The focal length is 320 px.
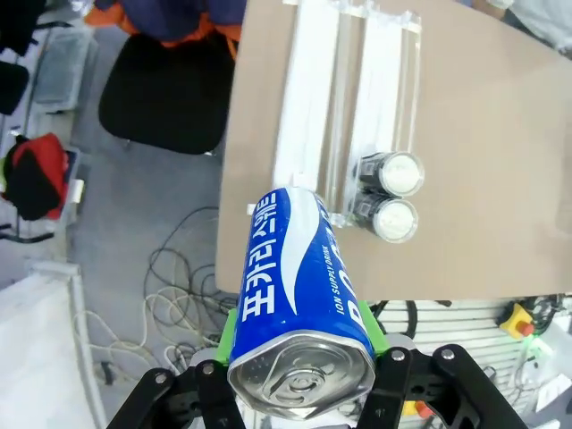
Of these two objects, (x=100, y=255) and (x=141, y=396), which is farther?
(x=100, y=255)

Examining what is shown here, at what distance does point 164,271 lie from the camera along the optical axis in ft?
4.659

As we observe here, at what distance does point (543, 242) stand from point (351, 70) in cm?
55.7

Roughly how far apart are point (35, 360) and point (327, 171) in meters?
1.471

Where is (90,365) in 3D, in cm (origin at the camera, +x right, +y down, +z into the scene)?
(-110.9, 74.0, 142.9)

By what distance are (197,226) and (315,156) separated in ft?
3.362

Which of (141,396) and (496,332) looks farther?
(496,332)

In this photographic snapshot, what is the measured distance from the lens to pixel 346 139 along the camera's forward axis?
0.500 meters

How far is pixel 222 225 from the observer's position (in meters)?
0.507

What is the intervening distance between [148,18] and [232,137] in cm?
58.5

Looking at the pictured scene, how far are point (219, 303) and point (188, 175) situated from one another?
605mm

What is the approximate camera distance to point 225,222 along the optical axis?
507 mm

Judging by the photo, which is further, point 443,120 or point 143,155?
point 143,155

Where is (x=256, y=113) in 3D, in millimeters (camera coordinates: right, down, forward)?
(-56, -186, 483)

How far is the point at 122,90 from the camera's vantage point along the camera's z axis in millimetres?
902

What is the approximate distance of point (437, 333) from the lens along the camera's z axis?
736 millimetres

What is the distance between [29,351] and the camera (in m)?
0.992

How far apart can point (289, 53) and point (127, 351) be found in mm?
1598

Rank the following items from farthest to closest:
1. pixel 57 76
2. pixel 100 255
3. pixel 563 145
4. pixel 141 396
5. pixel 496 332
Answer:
pixel 100 255 > pixel 57 76 > pixel 496 332 > pixel 563 145 > pixel 141 396

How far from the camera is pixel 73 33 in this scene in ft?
3.386

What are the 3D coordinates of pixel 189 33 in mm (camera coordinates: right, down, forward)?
(-321, -618, 846)

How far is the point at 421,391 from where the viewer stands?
0.319 ft

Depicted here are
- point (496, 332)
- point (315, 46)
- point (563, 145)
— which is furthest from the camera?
point (496, 332)
